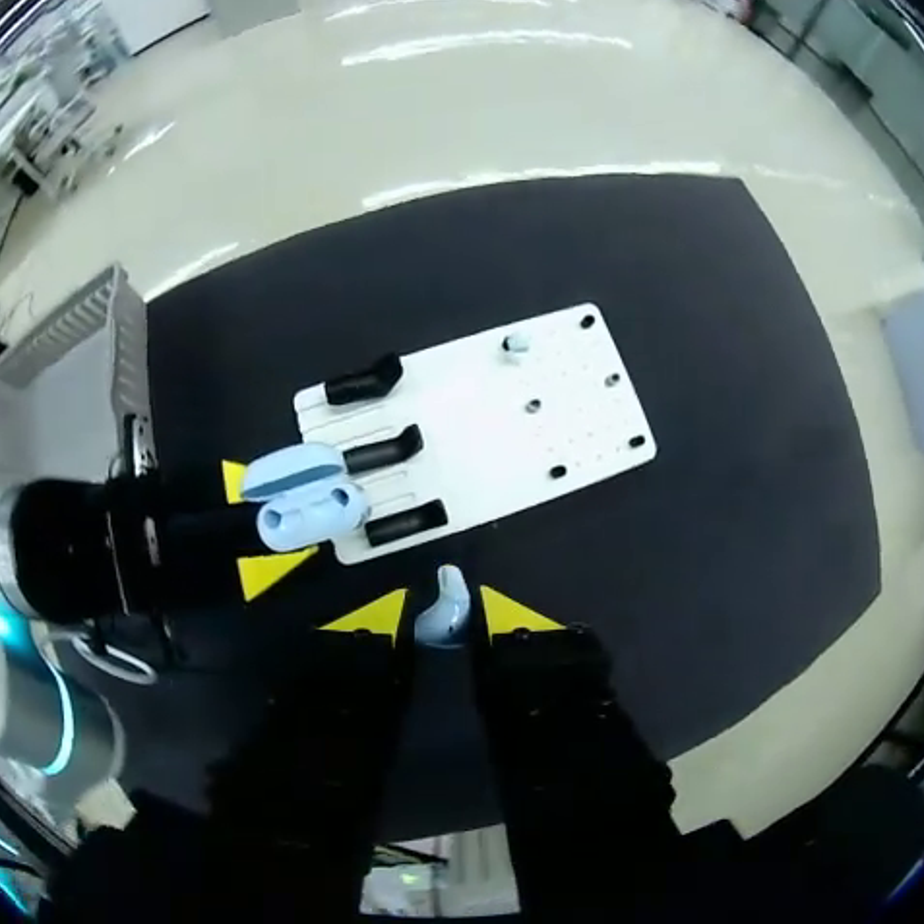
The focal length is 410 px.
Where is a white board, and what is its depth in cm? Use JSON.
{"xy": [504, 419], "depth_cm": 34.7}
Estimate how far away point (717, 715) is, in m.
0.311
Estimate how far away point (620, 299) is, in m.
0.377
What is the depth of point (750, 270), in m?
0.396
